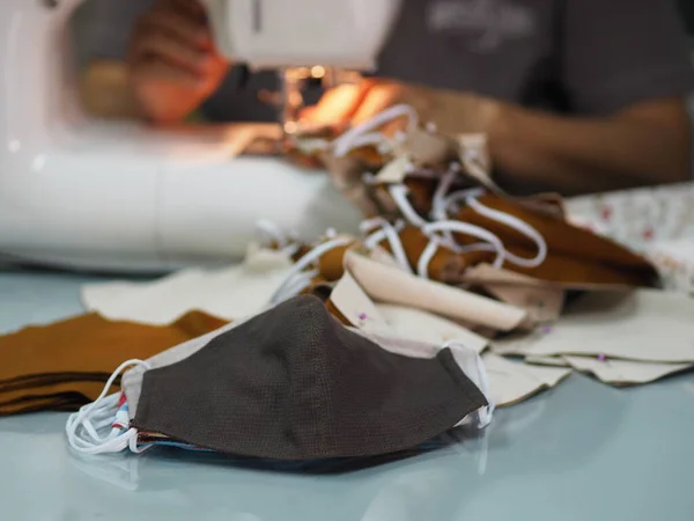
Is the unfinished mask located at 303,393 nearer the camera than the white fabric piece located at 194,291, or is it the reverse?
The unfinished mask
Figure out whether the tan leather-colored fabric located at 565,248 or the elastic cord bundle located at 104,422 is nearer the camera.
The elastic cord bundle
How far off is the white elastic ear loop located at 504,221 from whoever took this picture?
33.1 inches
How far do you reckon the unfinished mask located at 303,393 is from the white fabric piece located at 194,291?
10.5 inches
